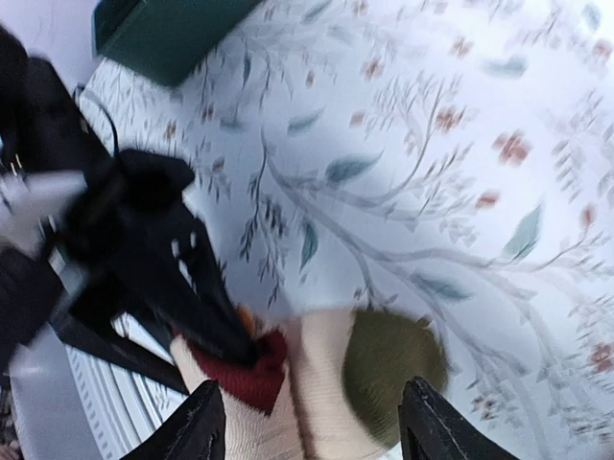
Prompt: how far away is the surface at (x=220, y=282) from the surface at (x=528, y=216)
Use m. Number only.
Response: 0.148

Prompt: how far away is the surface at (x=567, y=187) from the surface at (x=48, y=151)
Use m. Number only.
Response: 0.229

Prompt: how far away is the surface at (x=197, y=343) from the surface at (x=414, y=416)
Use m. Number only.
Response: 0.091

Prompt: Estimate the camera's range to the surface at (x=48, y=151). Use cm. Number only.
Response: 10.6

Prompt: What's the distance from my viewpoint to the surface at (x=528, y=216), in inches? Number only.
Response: 4.9

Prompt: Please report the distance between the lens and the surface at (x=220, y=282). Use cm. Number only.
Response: 15.4

